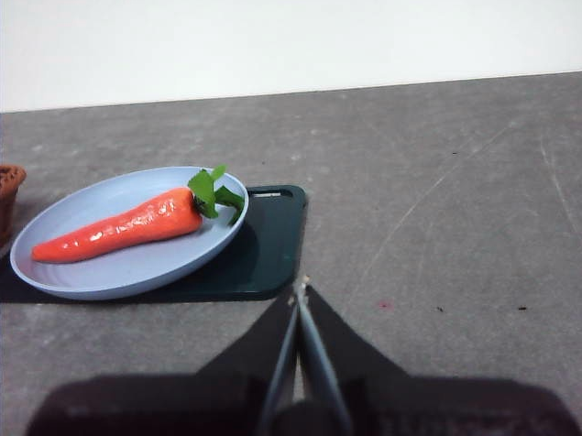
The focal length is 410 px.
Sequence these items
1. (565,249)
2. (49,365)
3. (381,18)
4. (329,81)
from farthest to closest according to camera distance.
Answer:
(329,81), (381,18), (565,249), (49,365)

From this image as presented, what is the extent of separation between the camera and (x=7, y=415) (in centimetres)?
24.8

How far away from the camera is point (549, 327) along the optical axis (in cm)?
25.3

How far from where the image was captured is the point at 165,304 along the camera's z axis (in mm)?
313

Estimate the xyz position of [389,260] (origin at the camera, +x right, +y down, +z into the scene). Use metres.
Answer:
(0.077, 0.034, 0.323)

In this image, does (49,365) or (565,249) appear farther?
(565,249)

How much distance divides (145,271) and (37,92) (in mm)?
633

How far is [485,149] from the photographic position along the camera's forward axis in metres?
0.460

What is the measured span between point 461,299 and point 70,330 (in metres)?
0.277

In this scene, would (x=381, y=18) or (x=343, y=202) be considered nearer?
(x=343, y=202)

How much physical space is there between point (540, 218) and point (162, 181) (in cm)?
35.7

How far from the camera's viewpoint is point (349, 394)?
0.220 feet

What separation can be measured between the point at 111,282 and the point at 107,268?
2.1 cm

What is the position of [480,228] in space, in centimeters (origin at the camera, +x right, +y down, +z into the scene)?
(15.8, 0.9, 34.3)

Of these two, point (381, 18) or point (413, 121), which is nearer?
point (413, 121)

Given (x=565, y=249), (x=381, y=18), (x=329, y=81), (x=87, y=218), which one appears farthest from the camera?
(x=329, y=81)

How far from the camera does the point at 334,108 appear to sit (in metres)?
0.637

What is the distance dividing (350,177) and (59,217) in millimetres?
289

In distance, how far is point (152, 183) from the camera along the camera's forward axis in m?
0.435

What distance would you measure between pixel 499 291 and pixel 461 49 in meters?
0.510

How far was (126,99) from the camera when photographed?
0.767m

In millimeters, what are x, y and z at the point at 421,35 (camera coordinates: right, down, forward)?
(206, -290, 653)

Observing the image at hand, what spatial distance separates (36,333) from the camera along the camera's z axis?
11.90 inches
